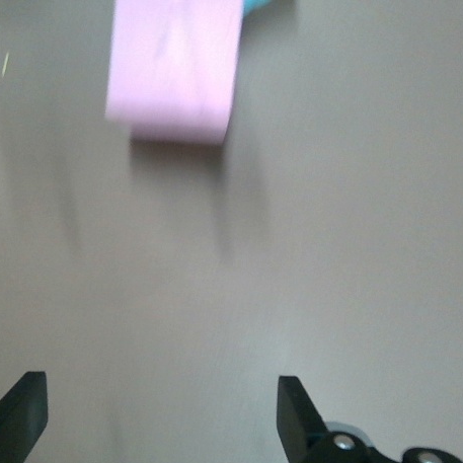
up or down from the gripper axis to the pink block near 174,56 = up
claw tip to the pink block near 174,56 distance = 15.5 centimetres
